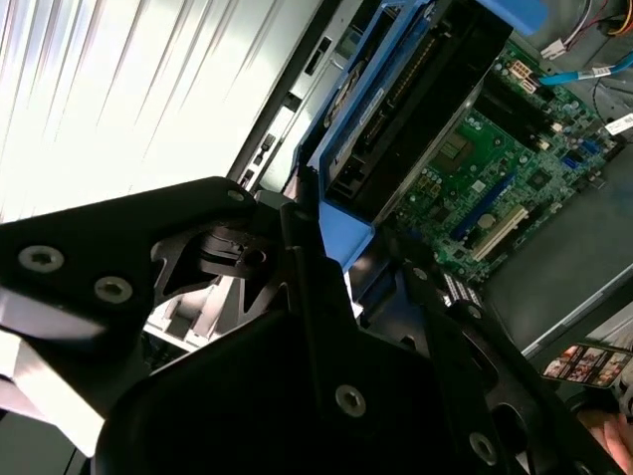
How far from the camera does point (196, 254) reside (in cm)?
10.4

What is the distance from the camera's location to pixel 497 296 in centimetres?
49.6

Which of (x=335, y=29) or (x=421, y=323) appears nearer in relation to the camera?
(x=421, y=323)

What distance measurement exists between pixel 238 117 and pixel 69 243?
1.371 ft

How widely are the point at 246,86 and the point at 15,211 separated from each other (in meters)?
0.378

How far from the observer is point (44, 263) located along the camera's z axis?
6.6cm

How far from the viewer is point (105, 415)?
0.195ft

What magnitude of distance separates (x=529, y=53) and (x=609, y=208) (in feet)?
0.602

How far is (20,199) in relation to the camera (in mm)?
530

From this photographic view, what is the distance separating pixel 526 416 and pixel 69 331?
0.330ft

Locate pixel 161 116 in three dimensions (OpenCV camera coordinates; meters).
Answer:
(-0.184, -0.144, 0.465)

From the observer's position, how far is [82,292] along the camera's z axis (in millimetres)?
64

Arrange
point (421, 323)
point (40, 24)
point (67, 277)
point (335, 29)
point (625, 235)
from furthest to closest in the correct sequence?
point (40, 24) > point (625, 235) > point (335, 29) > point (421, 323) > point (67, 277)

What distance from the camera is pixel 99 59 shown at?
1.431 ft

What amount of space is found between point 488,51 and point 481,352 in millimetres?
88

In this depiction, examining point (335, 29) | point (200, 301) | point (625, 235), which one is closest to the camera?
point (335, 29)

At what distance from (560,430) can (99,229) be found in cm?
10.9

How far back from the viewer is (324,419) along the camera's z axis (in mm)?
61

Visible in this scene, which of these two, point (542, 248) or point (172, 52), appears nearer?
point (172, 52)

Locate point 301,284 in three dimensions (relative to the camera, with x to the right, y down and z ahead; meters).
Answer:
(-0.003, 0.010, 0.086)

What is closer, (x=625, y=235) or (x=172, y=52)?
(x=625, y=235)

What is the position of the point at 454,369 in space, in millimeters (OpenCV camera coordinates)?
(30, 29, 85)

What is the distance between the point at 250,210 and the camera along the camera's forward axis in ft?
0.355
